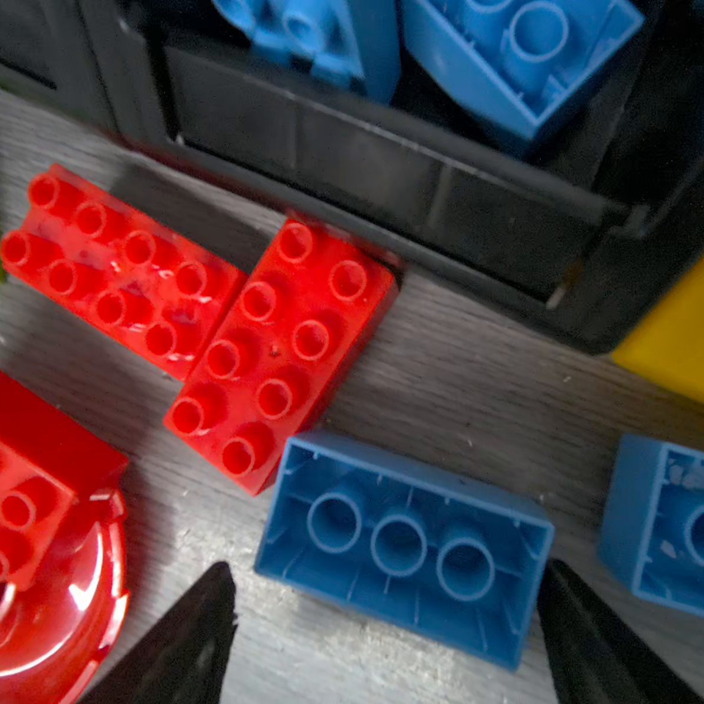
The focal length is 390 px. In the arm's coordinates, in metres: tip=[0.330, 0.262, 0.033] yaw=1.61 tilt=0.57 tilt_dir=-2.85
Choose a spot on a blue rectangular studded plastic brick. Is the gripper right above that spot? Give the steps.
Blue rectangular studded plastic brick: at (396, 538)
Going straight down, the gripper lands at: (388, 579)
Offset right in the picture ≈ 0.001 m
Offset up in the picture ≈ 0.008 m
Picture right, in the arm's axes = (cos(yaw), sin(yaw)) = (cos(1.61), sin(1.61)) = (-0.039, 0.999)
Picture up, in the arm's axes = (-sin(yaw), cos(yaw)) = (-0.999, -0.039)
Move = offset right · picture right + offset up · picture up = 0.001 · (-0.039, 0.999) + 0.008 · (-0.999, -0.039) = (-0.008, 0.001) m
Target = tip + move = (0.330, 0.262) + (-0.008, 0.001) = (0.322, 0.263) m
Length of the move = √((-0.008)² + 0.001²) = 0.008 m
Lined up (within 0.02 m)? 0.008 < 0.02, so yes
